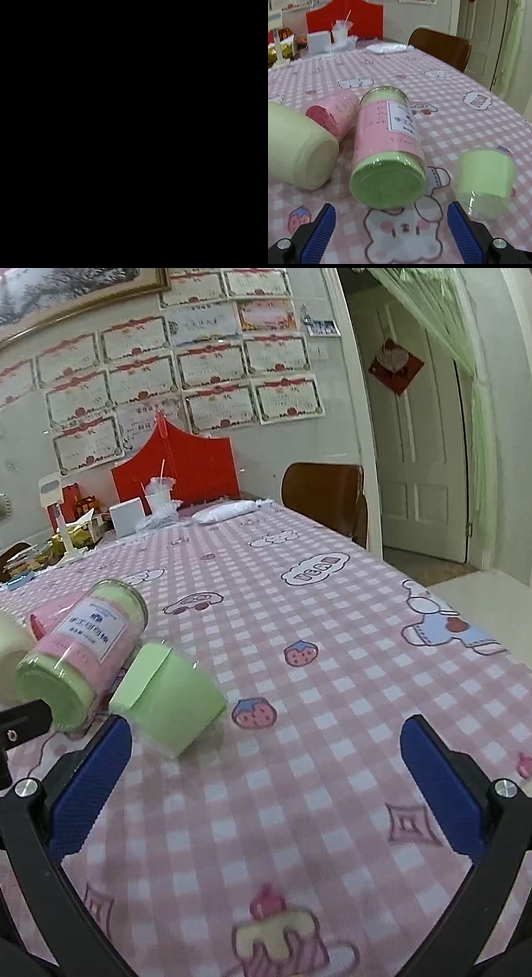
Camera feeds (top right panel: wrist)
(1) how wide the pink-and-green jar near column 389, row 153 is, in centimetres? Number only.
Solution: 5.8
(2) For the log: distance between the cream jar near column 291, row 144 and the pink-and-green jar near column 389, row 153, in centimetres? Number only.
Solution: 8.7
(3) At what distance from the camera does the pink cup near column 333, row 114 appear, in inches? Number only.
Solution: 8.1
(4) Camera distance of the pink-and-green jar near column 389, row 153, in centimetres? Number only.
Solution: 13.7
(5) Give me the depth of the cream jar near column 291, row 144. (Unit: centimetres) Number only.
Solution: 14.9
